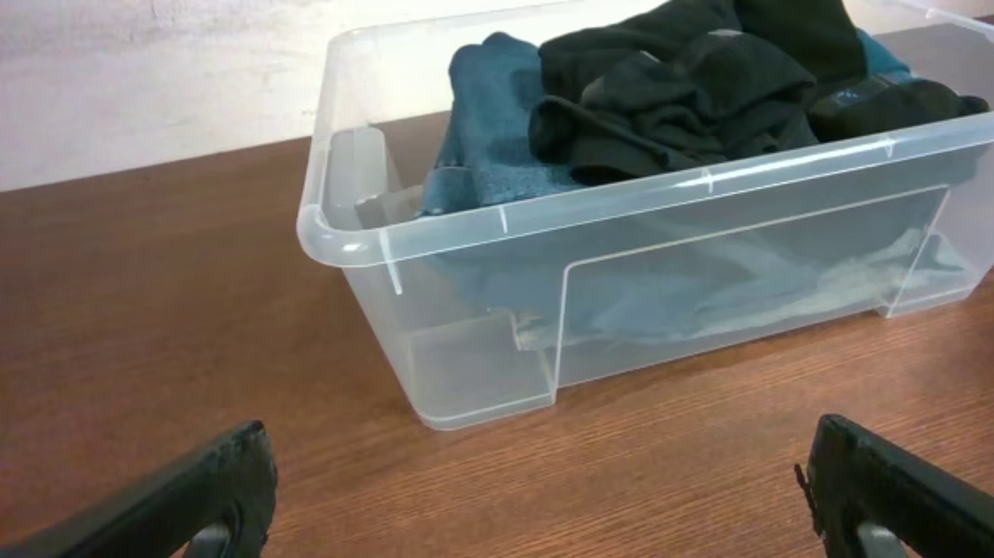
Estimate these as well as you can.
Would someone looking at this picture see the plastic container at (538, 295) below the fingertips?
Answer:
No.
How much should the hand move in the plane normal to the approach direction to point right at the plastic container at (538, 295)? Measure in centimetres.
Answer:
It's 0.3 cm to the left and 4.8 cm down in the gripper's frame.
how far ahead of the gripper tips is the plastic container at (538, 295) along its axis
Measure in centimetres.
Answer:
13.5 cm in the pointing direction.
